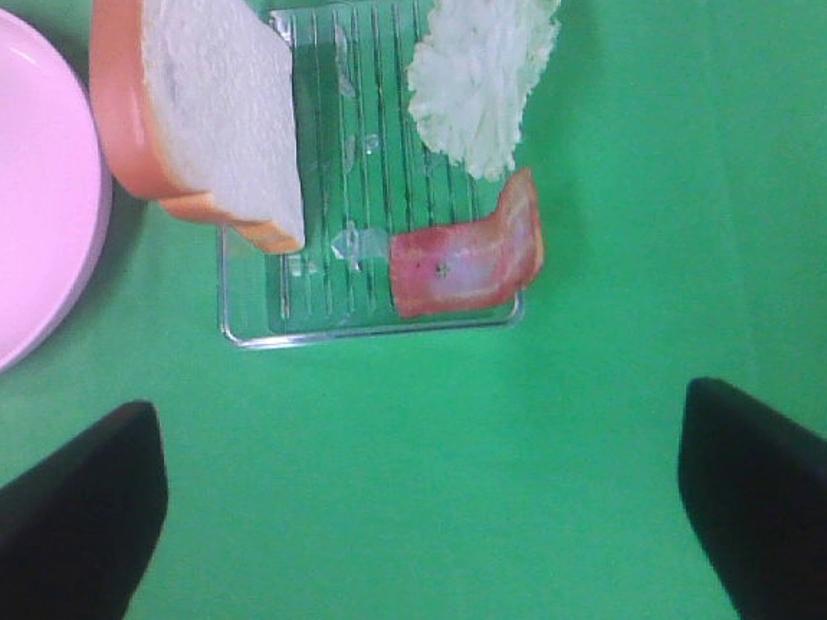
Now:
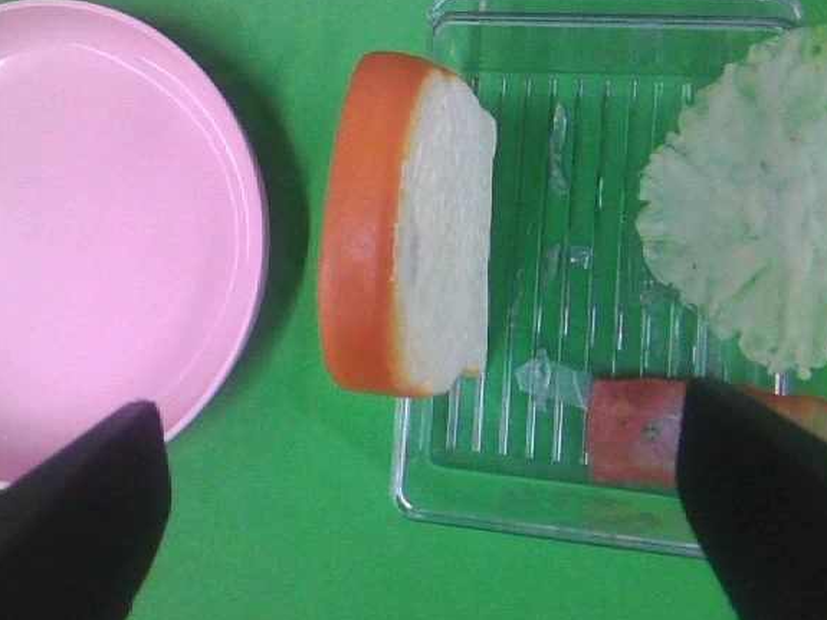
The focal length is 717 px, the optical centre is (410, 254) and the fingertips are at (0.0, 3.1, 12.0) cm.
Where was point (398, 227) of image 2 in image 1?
[145, 44]
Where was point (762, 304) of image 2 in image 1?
[488, 132]
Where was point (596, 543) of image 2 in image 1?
[401, 330]
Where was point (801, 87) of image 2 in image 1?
out of view
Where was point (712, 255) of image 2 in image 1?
[458, 113]
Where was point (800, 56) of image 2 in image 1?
out of view
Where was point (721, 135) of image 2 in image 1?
[450, 21]
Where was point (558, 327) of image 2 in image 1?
[362, 203]
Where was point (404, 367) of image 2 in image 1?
[174, 165]
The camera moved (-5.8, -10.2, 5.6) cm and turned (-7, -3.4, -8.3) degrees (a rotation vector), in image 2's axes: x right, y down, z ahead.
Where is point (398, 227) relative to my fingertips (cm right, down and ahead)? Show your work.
In image 1: (145, 44)
Lens distortion: small
Corrected for the turn = (145, 44) rotated by (7, 3.4, 8.3) degrees = (221, -85)
Disparity in y = -85 - 227 = -312 px
Pixels from centre = -85 - 254 = -339 px
Depth = (focal length * move down - pixels from centre * move ahead) / disparity = (717 * (-10.2) - (-339) * 5.6) / (-312) = (-7313.4 - (-1898.4)) / (-312) = -5415 / (-312) = 17.4 cm
Right of the camera = (x - centre x) * depth / focal length = (398 - 410) * 17.4 / 717 = -0.3 cm
Down from the camera = (y - centre y) * depth / focal length = (227 - 254) * 17.4 / 717 = -0.7 cm
Offset = (right, down, depth) - fingertips = (-0.3, -0.7, 17.4) - (0.0, 3.1, 12.0) = (-0.3, -3.8, 5.4) cm
Between the fingers? no
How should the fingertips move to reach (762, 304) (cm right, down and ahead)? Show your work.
In image 1: (488, 132)
Lens distortion: small
Corrected for the turn = (488, 132) rotated by (7, 3.4, 8.3) degrees = (558, 55)
Disparity in y = 55 - 304 = -249 px
Pixels from centre = 55 - 254 = -199 px
Depth = (focal length * move down - pixels from centre * move ahead) / disparity = (717 * (-10.2) - (-199) * 5.6) / (-249) = (-7313.4 - (-1114.4)) / (-249) = -6199 / (-249) = 24.9 cm
Right of the camera = (x - centre x) * depth / focal length = (762 - 410) * 24.9 / 717 = 12.2 cm
Down from the camera = (y - centre y) * depth / focal length = (304 - 254) * 24.9 / 717 = 1.7 cm
Offset = (right, down, depth) - fingertips = (12.2, 1.7, 24.9) - (0.0, 3.1, 12.0) = (12.2, -1.4, 12.9) cm
Between the fingers? no
